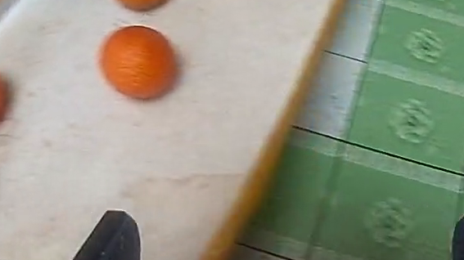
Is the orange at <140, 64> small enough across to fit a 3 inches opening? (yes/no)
Yes.
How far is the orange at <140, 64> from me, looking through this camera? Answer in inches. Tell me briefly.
The orange at <140, 64> is at a depth of 8.2 inches.
